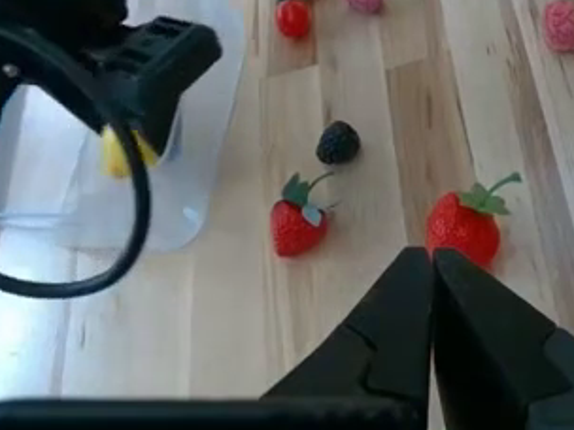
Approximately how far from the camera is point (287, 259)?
0.351m

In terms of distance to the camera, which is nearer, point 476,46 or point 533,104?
point 533,104

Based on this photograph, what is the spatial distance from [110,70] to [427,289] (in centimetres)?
24.1

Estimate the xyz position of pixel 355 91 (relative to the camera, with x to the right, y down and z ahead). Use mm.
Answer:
(43, -77, 374)

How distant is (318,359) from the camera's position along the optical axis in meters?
0.067

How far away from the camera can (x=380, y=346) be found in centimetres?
6.8

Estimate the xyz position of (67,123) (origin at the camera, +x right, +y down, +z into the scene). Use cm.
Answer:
(-15.8, -6.8, 47.2)

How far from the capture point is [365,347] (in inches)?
2.68

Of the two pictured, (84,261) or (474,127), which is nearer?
(474,127)

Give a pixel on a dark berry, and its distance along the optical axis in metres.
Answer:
(337,142), 0.347 metres

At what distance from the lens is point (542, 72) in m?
0.323

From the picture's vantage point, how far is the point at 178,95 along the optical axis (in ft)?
0.975

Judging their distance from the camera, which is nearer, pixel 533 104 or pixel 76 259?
pixel 533 104

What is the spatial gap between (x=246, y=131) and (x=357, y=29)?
0.322 feet

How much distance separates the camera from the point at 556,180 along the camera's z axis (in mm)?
299

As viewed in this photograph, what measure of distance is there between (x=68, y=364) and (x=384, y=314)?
34.9 cm

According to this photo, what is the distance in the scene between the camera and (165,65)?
28.8cm

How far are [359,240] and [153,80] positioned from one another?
13.5 cm
